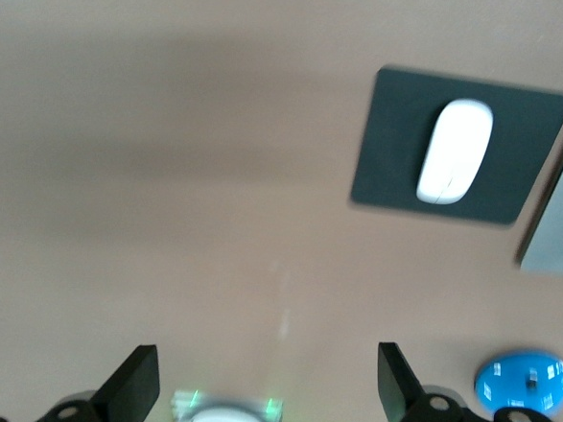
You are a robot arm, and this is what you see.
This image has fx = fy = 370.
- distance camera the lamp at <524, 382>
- roughly 545 mm
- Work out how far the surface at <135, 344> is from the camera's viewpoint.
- roughly 600 mm
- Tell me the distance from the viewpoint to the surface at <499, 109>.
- roughly 383 mm
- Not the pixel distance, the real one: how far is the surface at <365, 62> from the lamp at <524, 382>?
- roughly 525 mm
